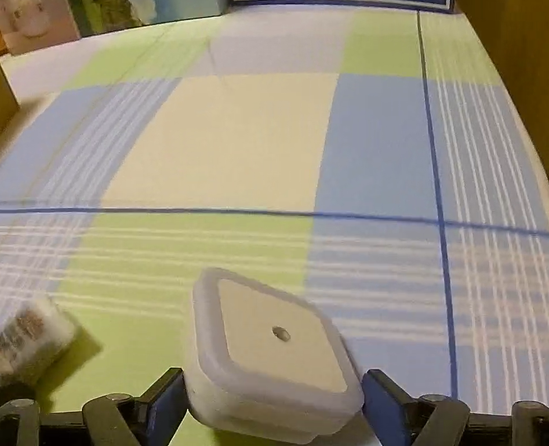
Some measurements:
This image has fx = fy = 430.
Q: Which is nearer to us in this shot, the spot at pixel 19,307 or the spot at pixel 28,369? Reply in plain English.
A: Looks like the spot at pixel 28,369.
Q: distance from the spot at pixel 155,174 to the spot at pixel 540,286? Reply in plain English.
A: roughly 10.1 inches
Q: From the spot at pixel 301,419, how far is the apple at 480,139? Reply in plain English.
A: I can't find the apple in this picture.
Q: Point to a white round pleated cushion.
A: I can't find the white round pleated cushion in this picture.
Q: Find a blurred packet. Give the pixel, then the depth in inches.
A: 26,337, 7.2 inches
